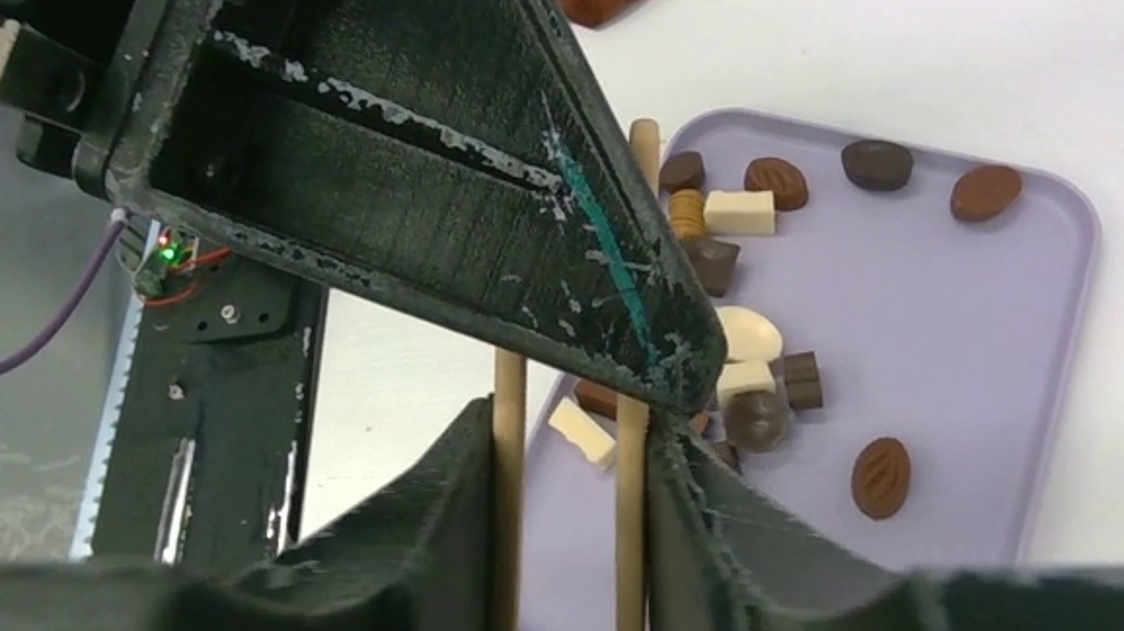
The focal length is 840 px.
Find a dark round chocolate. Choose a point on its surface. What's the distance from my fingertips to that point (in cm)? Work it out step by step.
Where the fingertips would meet: pixel (569, 413), depth ~ 15.0 cm
Dark round chocolate: pixel (756, 413), depth ~ 38.1 cm
Forward = object depth - fingertip depth = 38.1 - 15.0 = 23.1 cm
Right of the fingertips ~ 8.2 cm
Down from the fingertips ~ 2.6 cm
Distance = sqrt(forward**2 + right**2 + down**2) = sqrt(23.1**2 + 8.2**2 + 2.6**2) = 24.6 cm
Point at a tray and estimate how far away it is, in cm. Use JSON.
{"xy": [930, 300], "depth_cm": 41.0}
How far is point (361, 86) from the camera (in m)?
0.112
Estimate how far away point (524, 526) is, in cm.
40.6
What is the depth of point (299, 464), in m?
0.447
